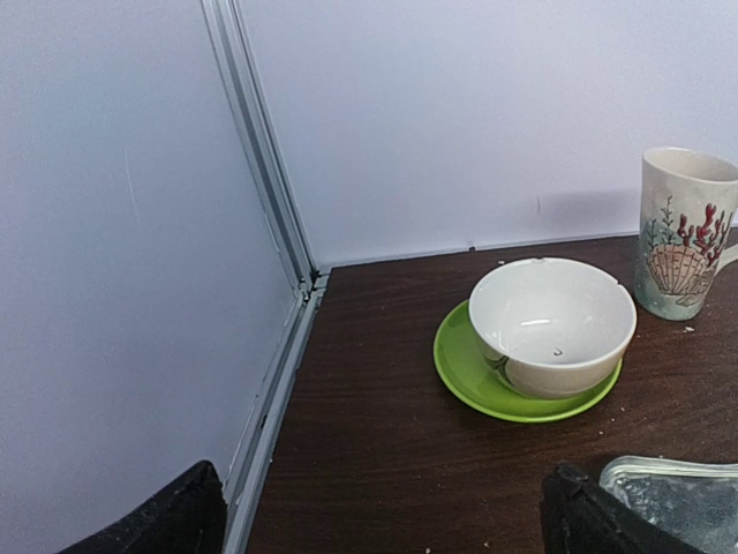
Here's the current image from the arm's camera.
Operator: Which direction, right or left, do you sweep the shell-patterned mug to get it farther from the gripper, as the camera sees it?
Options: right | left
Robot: right
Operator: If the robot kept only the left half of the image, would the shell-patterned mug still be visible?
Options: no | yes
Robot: no
